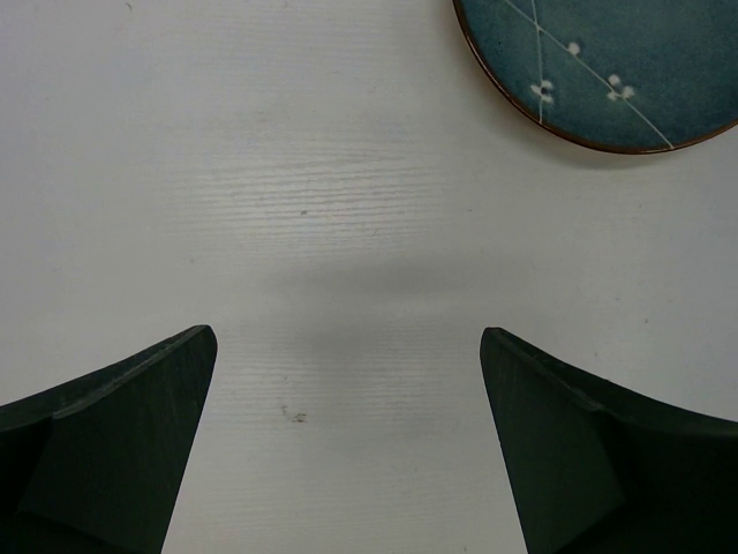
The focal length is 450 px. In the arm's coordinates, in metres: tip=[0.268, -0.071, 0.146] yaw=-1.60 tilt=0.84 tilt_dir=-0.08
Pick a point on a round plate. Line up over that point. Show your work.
Round plate: at (618, 75)
Where the gripper would land: (343, 301)
Gap right in the image: about 0.155 m
Gap up in the image: about 0.132 m
Image right, in the arm's axes = (cos(yaw), sin(yaw)) = (cos(-1.60), sin(-1.60)) = (-0.029, -1.000)
Image up, in the arm's axes = (-sin(yaw), cos(yaw)) = (1.000, -0.029)
Move = gap right * image right + gap up * image up = 0.155 * (-0.029, -1.000) + 0.132 * (1.000, -0.029) = (0.128, -0.159) m
Target = tip + move = (0.268, -0.071) + (0.128, -0.159) = (0.396, -0.230) m
Distance to move = sqrt(0.128^2 + (-0.159)^2) = 0.204 m
Already lined up (within 0.02 m)? 0.204 >= 0.02, so no
